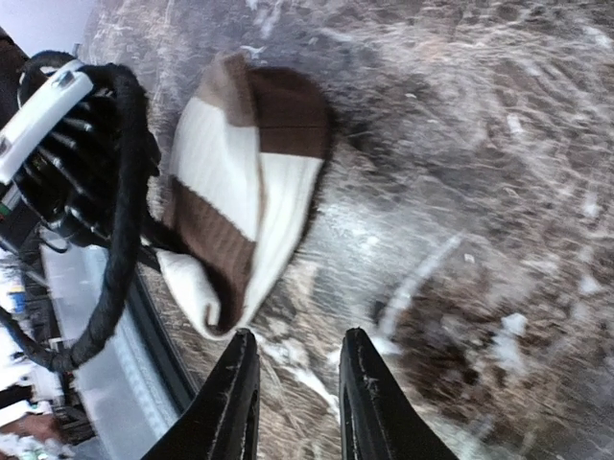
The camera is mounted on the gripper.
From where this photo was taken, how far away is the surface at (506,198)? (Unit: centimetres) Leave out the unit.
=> 8.0
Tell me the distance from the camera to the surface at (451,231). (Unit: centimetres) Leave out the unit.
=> 9.1
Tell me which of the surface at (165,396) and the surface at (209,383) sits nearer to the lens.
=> surface at (209,383)
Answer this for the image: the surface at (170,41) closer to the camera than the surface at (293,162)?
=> No
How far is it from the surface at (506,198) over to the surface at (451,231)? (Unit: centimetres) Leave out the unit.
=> 1.9
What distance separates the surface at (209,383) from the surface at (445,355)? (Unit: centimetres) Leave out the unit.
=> 7.5
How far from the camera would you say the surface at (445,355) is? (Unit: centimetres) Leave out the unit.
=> 9.3
